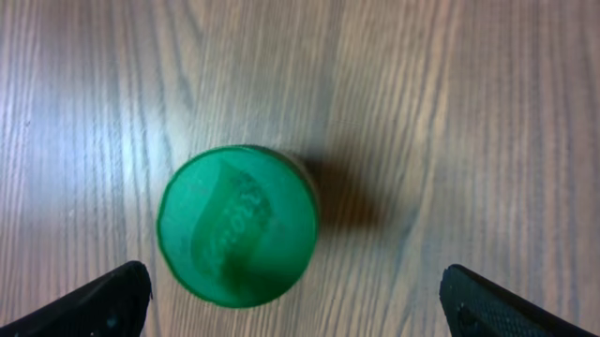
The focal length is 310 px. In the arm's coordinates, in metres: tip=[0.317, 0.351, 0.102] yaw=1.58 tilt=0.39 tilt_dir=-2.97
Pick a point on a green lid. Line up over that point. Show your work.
Green lid: at (238, 220)
Where the gripper would land: (300, 257)
Error right in the image: about -0.023 m
Error up in the image: about 0.014 m
Image right, in the arm's axes = (cos(yaw), sin(yaw)) = (cos(1.58), sin(1.58)) = (-0.009, 1.000)
Image up, in the arm's axes = (-sin(yaw), cos(yaw)) = (-1.000, -0.009)
Move = error right * image right + error up * image up = -0.023 * (-0.009, 1.000) + 0.014 * (-1.000, -0.009) = (-0.014, -0.023) m
New position = tip + move = (0.317, 0.351) + (-0.014, -0.023) = (0.303, 0.328) m
Distance to move = sqrt((-0.014)^2 + (-0.023)^2) = 0.027 m
Lined up before moving (within 0.02 m)? 0.027 >= 0.02, so no
